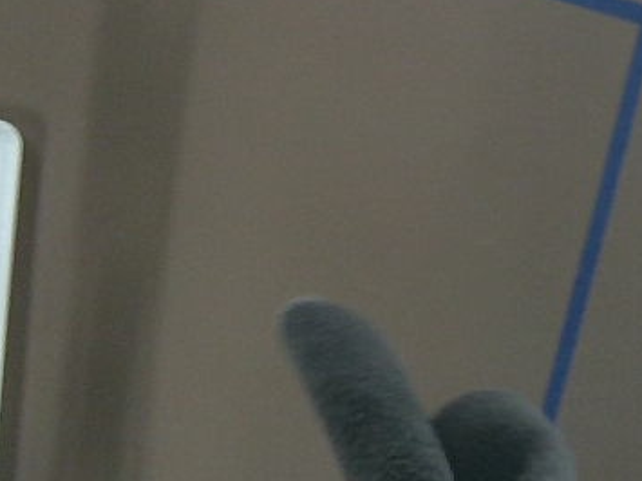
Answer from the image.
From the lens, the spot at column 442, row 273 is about 39.5 centimeters away.
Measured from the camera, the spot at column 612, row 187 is 40.9 centimeters away.
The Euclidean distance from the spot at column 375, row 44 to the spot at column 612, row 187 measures 14.2 centimeters.
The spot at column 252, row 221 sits 36.8 centimeters from the camera.
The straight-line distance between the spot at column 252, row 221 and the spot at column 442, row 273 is 9.4 centimeters.
